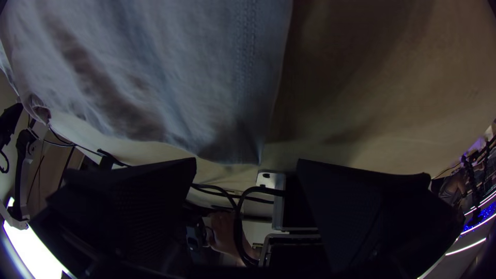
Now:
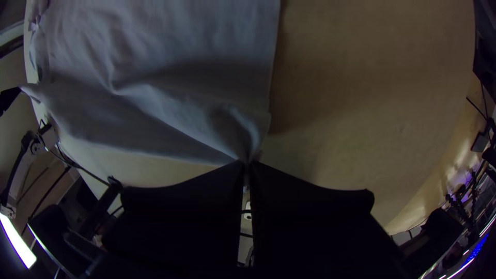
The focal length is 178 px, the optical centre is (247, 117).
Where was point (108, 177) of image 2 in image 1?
[98, 151]
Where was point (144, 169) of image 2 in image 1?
[121, 139]
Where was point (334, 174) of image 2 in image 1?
[390, 140]
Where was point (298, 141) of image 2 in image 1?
[354, 91]
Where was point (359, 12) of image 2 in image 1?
out of view
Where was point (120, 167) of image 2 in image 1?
[100, 140]
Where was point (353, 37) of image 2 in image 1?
out of view
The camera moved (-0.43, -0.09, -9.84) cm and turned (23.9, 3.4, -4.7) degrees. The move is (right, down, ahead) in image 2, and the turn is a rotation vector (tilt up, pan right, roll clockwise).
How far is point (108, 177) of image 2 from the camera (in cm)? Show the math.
Same point in image 1: (98, 151)
Lens distortion: too large to triangulate
Depth ≈ 28.8 cm
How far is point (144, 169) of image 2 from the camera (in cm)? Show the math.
Same point in image 1: (121, 139)
Lens distortion: too large to triangulate
Depth ≈ 24.2 cm
